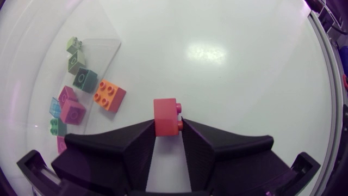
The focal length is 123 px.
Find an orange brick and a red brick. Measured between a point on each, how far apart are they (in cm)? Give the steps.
Orange brick: pixel (109, 95), depth ≈ 13.6 cm
Red brick: pixel (165, 115), depth ≈ 9.7 cm
Gap in the image plane ≈ 7.0 cm
Depth gap = 13.6 - 9.7 = 3.9 cm
Straight-line distance = sqrt(gap in the image plane^2 + depth gap^2) = sqrt(7.0^2 + 3.9^2) = 8.0 cm
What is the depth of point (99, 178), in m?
0.037
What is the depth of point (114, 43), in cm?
17.4
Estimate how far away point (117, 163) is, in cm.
4.0
